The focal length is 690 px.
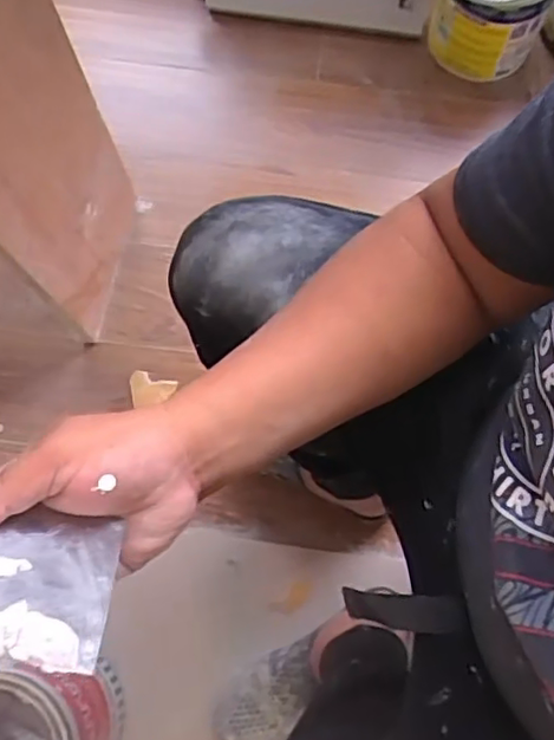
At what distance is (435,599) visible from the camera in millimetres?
485

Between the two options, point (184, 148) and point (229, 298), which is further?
point (184, 148)

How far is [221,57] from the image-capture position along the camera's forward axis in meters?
1.047

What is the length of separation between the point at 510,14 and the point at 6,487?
2.750 ft

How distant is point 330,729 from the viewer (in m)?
0.606

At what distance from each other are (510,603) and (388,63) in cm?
88.1

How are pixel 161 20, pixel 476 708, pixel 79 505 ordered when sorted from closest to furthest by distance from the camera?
1. pixel 79 505
2. pixel 476 708
3. pixel 161 20

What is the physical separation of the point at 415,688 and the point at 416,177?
27.87 inches

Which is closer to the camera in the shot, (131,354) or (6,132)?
(6,132)

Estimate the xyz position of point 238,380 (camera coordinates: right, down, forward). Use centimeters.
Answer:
(-2.2, 0.5, 39.9)

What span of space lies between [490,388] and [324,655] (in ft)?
1.268

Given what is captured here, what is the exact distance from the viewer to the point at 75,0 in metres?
1.080

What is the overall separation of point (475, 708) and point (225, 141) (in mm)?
807

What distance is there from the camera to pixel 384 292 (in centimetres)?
41.4

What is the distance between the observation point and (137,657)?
846 mm

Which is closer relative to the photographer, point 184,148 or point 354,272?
point 354,272

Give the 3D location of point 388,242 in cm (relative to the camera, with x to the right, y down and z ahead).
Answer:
(6.9, -7.9, 42.8)

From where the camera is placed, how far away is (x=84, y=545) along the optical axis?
1.191ft

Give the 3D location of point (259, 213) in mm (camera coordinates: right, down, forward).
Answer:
(-13, -112, 494)

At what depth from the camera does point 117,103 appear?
1029 millimetres

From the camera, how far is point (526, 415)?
0.355 meters

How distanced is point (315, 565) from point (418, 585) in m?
0.396

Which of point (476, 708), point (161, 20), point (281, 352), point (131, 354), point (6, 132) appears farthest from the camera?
point (161, 20)
